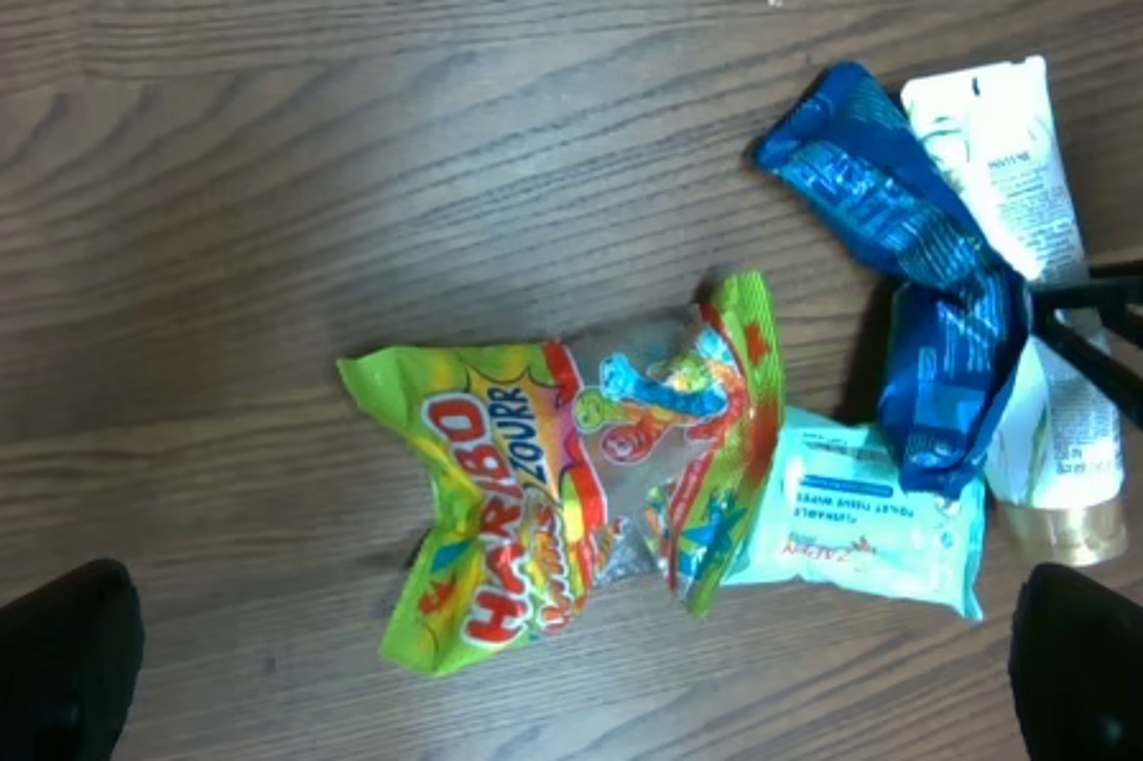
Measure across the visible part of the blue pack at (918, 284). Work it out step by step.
Physical size ≈ 15.9 cm
Endpoints: (825, 76), (989, 442)
Size in pixels = √((989 - 825)² + (442 - 76)²) = 401 px
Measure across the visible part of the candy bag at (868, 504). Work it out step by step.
Physical size ≈ 6.5 cm
Endpoints: (856, 589), (878, 437)
Size in pixels = √((878 - 856)² + (589 - 437)²) = 154 px
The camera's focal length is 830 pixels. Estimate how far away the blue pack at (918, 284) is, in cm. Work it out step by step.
Depth = focal length · physical size / size in pixels = 830 · 15.9 / 401 = 32.9 cm
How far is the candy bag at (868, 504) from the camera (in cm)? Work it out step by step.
Depth = focal length · physical size / size in pixels = 830 · 6.5 / 154 = 35.0 cm
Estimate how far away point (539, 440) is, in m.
0.282
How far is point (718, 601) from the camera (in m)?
0.370
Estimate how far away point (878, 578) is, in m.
0.346
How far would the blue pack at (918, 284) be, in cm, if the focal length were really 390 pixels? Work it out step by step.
Depth = focal length · physical size / size in pixels = 390 · 15.9 / 401 = 15.5 cm
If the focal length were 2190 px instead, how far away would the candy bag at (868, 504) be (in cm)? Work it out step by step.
Depth = focal length · physical size / size in pixels = 2190 · 6.5 / 154 = 92.4 cm
